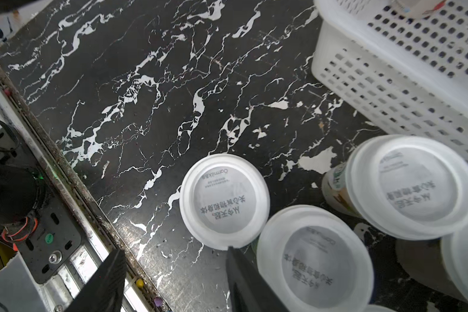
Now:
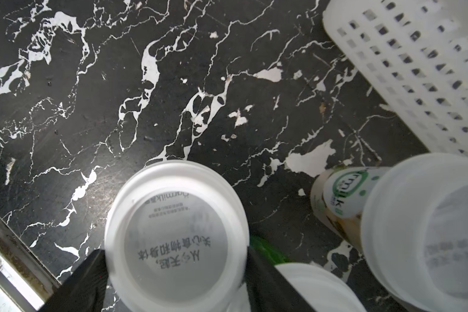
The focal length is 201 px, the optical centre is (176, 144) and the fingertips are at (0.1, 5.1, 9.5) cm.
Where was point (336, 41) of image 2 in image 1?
[323, 82]
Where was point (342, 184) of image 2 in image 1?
[338, 169]
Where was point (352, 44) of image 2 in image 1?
[331, 81]
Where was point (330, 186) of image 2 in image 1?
[332, 173]
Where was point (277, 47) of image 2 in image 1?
[282, 88]
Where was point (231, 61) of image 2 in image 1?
[252, 97]
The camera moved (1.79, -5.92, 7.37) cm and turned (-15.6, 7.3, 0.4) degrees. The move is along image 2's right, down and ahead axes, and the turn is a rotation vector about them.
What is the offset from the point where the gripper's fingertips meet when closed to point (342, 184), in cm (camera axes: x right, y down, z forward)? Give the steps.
In image 1: (338, 169)
Lens distortion: small
Corrected for the turn = (338, 169) rotated by (15.6, -7.3, -0.4) degrees = (300, 113)
Shift in y = 113 − 184 = -71 px
Pixels from centre = 113 − 144 = -31 px
Depth = (focal length × move down − pixels from centre × move ahead) ÷ shift = (201 × (-5.92) − (-31) × 7.37) ÷ (-71) = (-1189.92 − (-228.47)) ÷ (-71) = -961.45 ÷ (-71) = 13.5 cm
Right of the camera = (x − centre x) × depth ÷ focal length = (342 − 176) × 13.5 ÷ 201 = 11.1 cm
Down from the camera = (y − centre y) × depth ÷ focal length = (184 − 144) × 13.5 ÷ 201 = 2.7 cm
Offset = (right, down, depth) − fingertips = (11.1, 2.7, 13.5) − (0.1, 5.1, 9.5) = (11.0, -2.4, 4.0) cm
If I closed now, would that point be between the fingertips? no
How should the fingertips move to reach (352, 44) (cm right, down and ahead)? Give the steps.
In image 1: (331, 81)
Lens distortion: small
Corrected for the turn = (331, 81) rotated by (15.6, -7.3, -0.4) degrees = (309, 22)
Shift in x = 309 − 352 = -43 px
Pixels from centre = 309 − 176 = 133 px
Depth = (focal length × move right − pixels from centre × move ahead) ÷ shift = (201 × 1.79 − 133 × 7.37) ÷ (-43) = (359.79 − 980.21) ÷ (-43) = -620.42 ÷ (-43) = 14.4 cm
Right of the camera ≈ 12.7 cm
Down from the camera ≈ -6.7 cm
Offset = (right, down, depth) − fingertips = (12.7, -6.7, 14.4) − (0.1, 5.1, 9.5) = (12.6, -11.8, 4.9) cm
If I closed now, would that point be between the fingertips? no
